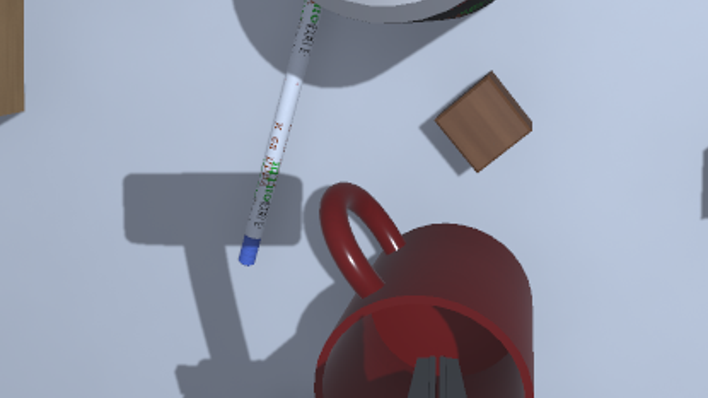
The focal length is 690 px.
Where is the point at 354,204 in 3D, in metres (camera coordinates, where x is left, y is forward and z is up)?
(0.000, 0.260, -0.002)

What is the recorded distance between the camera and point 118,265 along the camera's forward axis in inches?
13.23

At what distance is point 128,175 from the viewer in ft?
1.057

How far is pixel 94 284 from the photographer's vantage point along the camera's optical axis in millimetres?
342

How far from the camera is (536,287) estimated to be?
29.0 cm

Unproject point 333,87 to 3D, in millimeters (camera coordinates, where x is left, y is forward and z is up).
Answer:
(8, 289, 46)

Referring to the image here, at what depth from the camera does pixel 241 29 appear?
292 mm

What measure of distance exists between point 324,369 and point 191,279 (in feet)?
0.387

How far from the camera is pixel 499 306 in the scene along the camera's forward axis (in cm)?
22.7

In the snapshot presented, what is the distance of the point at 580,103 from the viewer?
0.267 m

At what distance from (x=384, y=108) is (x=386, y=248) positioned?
0.190 ft

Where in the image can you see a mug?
(403, 333)

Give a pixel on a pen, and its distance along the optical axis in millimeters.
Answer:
(280, 130), 292 millimeters

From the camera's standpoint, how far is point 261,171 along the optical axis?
0.982 feet

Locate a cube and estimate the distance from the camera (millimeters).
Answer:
(485,122), 252 millimeters
